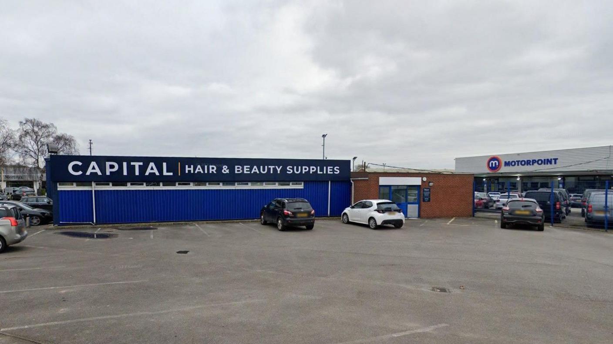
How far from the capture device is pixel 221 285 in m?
6.92

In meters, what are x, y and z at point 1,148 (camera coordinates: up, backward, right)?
(2.89, -40.91, -36.86)

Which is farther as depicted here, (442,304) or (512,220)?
(512,220)

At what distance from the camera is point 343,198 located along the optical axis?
22000mm

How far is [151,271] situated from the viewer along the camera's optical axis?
26.5 ft

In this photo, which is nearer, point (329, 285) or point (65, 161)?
point (329, 285)

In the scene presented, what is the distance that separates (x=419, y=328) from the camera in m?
4.83

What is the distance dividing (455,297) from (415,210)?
15.8 m

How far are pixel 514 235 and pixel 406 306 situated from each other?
11.3 meters

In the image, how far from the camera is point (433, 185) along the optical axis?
71.6 ft

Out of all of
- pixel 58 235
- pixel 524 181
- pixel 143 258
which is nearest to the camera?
pixel 143 258

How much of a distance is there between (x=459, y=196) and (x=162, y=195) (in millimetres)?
18541

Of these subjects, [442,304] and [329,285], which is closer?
[442,304]

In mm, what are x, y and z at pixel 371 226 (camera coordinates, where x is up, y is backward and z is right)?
(-2669, -16469, 3167)

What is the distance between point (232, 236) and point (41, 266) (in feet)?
21.4

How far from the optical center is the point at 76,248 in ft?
37.1

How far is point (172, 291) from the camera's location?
6461 mm

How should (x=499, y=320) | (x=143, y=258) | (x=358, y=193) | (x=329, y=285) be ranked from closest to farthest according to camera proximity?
(x=499, y=320)
(x=329, y=285)
(x=143, y=258)
(x=358, y=193)

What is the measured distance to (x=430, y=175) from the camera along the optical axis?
70.9ft

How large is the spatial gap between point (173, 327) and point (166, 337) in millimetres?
330

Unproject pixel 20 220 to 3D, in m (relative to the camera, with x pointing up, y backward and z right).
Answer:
(-1.57, -11.00, -9.29)

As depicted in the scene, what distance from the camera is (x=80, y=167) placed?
55.6 ft

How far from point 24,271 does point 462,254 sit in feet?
38.0
